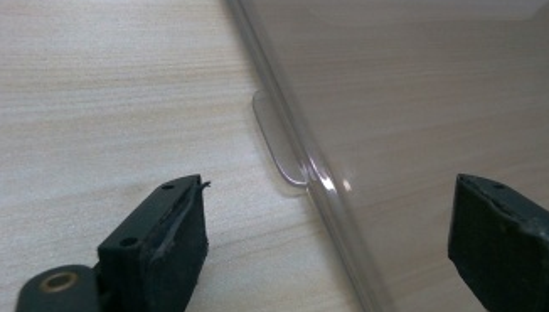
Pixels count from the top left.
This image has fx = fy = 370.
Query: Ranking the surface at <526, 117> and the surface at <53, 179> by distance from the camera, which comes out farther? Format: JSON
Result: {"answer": "surface at <526, 117>"}
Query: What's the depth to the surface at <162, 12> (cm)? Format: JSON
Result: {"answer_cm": 18.1}
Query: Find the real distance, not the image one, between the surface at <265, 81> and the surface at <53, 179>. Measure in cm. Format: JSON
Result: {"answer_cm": 9.7}
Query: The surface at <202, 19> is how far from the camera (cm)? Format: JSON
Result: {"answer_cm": 18.6}
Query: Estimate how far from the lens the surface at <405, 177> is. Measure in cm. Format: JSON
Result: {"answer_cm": 17.3}
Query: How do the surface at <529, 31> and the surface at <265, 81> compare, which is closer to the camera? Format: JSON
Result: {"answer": "surface at <265, 81>"}
